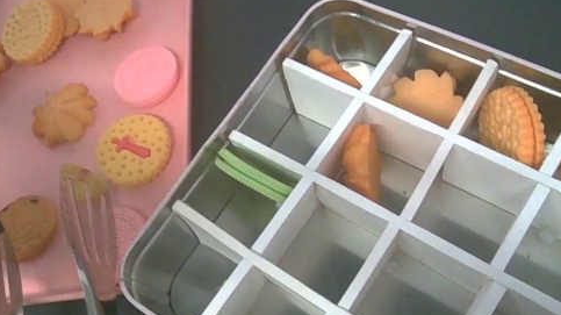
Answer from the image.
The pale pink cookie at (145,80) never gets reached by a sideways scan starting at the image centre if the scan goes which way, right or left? right
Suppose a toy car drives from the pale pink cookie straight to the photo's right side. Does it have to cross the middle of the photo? yes
